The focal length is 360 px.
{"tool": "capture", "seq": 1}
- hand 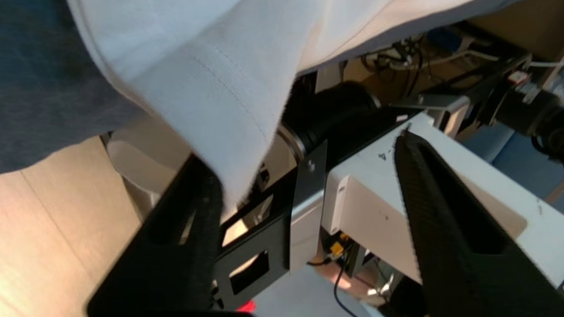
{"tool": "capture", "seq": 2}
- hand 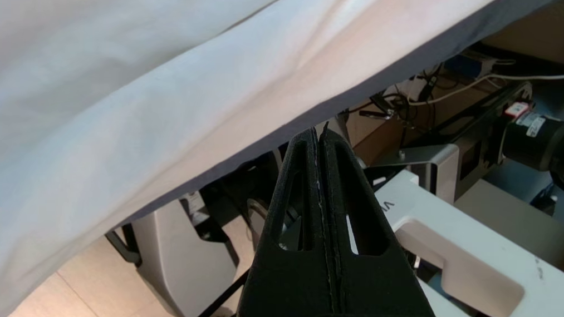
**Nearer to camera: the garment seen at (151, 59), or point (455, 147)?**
garment seen at (151, 59)

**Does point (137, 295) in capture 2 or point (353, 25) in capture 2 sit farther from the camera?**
point (137, 295) in capture 2

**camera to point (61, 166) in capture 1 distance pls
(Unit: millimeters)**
849

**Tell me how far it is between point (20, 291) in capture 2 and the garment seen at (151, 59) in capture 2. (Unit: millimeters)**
117

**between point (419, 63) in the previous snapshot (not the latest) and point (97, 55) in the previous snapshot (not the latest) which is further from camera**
point (419, 63) in the previous snapshot (not the latest)

